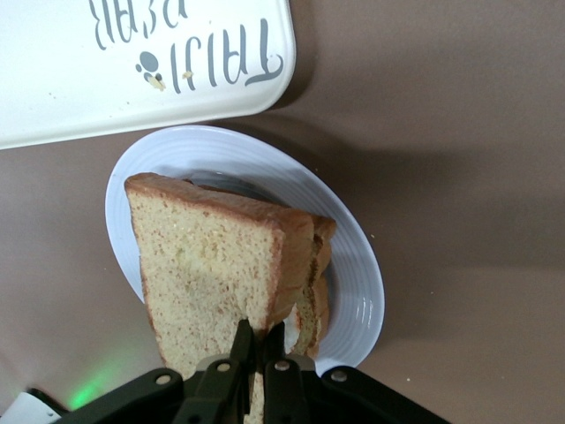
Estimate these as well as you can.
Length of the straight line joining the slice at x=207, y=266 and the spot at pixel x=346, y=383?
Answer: The segment joining the slice at x=207, y=266 and the spot at pixel x=346, y=383 has a length of 8.2 cm.
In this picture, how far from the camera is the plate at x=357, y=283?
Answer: Looking through the camera, the plate at x=357, y=283 is about 20.8 cm away.
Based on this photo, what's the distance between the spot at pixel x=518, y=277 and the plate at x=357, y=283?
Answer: Measured point to point, the spot at pixel x=518, y=277 and the plate at x=357, y=283 are 9.2 cm apart.
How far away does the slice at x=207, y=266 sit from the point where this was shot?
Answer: The camera sees the slice at x=207, y=266 at a depth of 15.8 cm.
